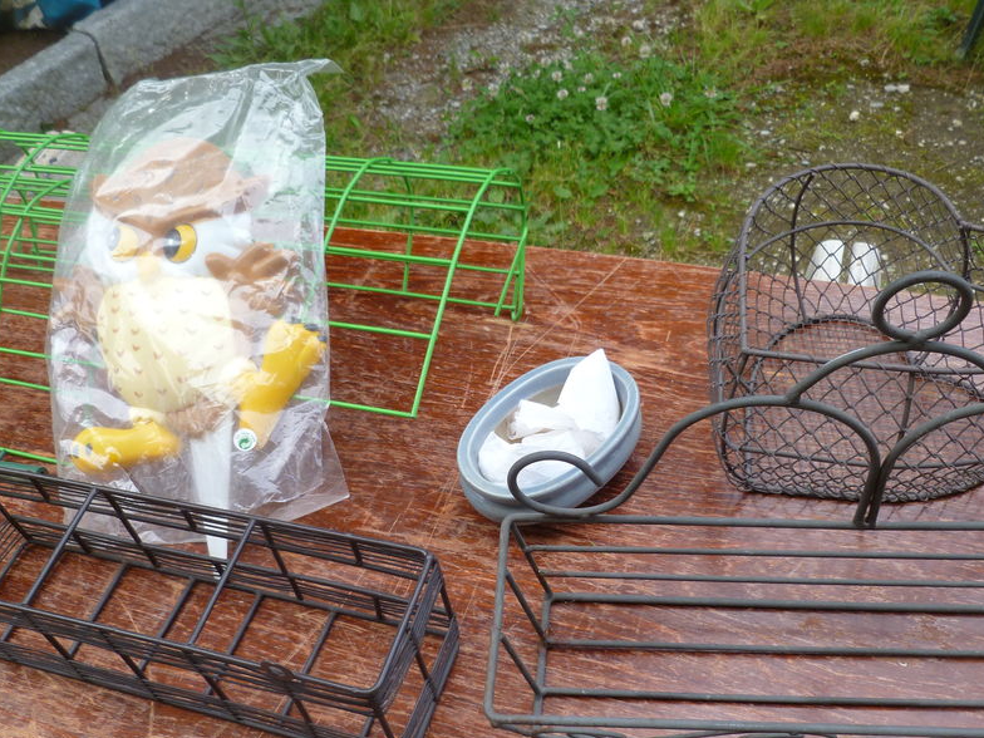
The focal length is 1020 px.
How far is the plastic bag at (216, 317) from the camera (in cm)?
77.8
